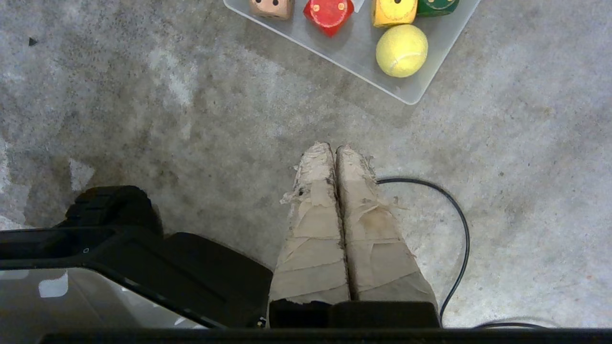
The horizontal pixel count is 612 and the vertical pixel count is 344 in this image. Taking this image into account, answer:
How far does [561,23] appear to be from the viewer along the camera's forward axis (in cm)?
41.4

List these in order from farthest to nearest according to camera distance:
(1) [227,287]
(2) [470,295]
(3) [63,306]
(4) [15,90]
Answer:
(2) [470,295]
(4) [15,90]
(1) [227,287]
(3) [63,306]

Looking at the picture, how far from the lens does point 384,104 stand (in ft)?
1.495

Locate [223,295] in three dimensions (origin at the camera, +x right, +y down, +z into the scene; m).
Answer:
(-0.096, 0.139, 0.350)

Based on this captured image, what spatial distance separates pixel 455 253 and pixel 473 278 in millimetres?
67

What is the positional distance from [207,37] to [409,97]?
0.298 m

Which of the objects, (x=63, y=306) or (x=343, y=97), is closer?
(x=63, y=306)

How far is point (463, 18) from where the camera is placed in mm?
365

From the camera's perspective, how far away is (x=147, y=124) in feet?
1.578

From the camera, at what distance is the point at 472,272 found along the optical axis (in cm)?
54.5

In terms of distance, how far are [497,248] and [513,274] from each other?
67 millimetres

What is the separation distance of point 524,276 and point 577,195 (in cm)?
16.6

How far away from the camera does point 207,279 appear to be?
353 millimetres

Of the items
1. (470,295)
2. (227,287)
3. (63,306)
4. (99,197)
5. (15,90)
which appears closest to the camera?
(63,306)

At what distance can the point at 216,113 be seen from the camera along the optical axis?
1.544ft

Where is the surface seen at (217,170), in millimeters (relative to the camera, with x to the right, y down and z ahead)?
(-145, -5, 499)

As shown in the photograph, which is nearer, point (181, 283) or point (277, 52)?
point (181, 283)

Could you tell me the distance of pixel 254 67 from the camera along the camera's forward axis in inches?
17.60

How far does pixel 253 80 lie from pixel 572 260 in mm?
619

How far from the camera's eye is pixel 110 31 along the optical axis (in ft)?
1.445

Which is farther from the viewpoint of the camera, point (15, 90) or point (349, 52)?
point (15, 90)

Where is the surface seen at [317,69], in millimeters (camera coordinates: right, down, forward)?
(14, -151, 445)

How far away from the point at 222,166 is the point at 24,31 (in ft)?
1.126
